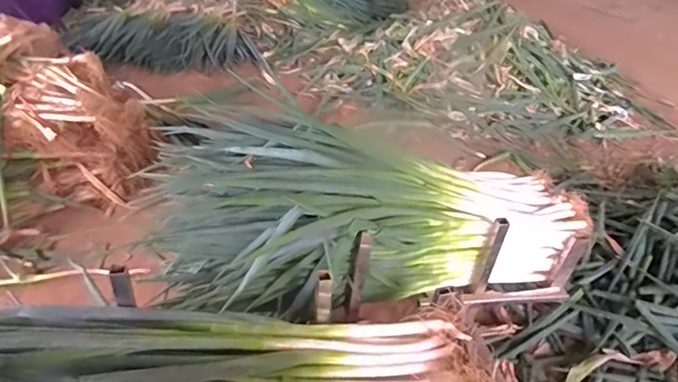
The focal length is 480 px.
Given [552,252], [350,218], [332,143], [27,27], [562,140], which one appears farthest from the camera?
[562,140]

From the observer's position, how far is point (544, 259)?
113.0 centimetres

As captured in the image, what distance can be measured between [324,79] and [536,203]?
1.463m

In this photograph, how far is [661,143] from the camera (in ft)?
6.201

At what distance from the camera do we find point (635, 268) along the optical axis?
129.4 centimetres

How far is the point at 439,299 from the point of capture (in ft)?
3.009

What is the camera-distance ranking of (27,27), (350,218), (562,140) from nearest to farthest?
(350,218)
(27,27)
(562,140)

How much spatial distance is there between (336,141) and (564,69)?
5.303 ft

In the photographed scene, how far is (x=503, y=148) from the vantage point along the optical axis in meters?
1.923

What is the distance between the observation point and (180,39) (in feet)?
7.590

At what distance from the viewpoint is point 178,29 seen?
7.860 ft

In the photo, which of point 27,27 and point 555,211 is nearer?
point 555,211

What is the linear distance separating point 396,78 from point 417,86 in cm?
11.1

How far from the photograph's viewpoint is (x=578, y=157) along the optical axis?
73.75 inches

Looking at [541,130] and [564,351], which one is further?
[541,130]

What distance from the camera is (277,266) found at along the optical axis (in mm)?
902

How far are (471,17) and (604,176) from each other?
96.9 cm

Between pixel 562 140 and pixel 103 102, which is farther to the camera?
pixel 562 140

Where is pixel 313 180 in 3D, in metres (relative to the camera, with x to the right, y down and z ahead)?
(-0.048, -0.020, 0.919)

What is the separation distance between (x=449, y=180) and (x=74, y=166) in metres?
1.182

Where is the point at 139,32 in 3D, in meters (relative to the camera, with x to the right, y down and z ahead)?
(-0.992, -0.791, 2.395)

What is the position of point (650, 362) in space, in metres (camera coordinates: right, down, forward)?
(0.732, 0.402, 1.130)

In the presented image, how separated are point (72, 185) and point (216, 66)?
3.346 feet
